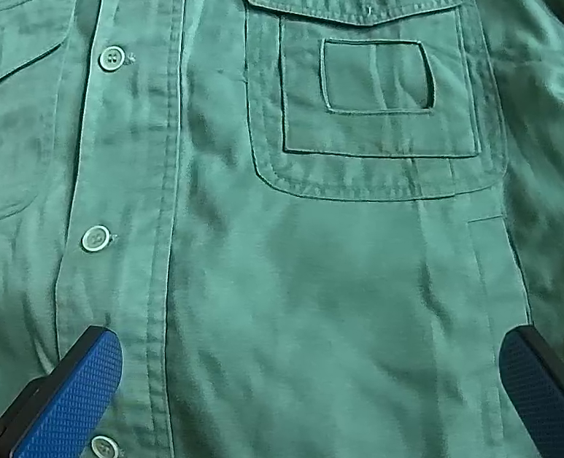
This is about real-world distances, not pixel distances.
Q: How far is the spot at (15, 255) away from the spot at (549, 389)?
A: 245 millimeters
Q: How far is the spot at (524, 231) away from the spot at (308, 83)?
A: 135 millimeters
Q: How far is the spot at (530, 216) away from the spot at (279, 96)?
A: 143 millimeters
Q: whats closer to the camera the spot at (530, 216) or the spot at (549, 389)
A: the spot at (549, 389)
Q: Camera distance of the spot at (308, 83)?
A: 225 millimeters
